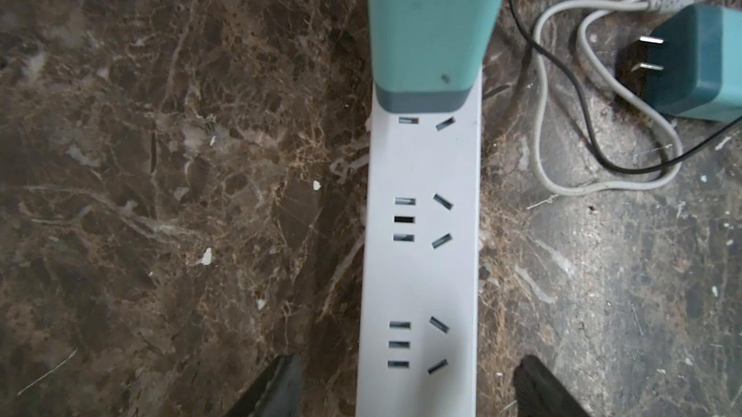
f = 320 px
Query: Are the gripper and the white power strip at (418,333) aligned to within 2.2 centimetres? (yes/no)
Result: yes
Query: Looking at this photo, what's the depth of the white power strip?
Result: around 11.7 centimetres
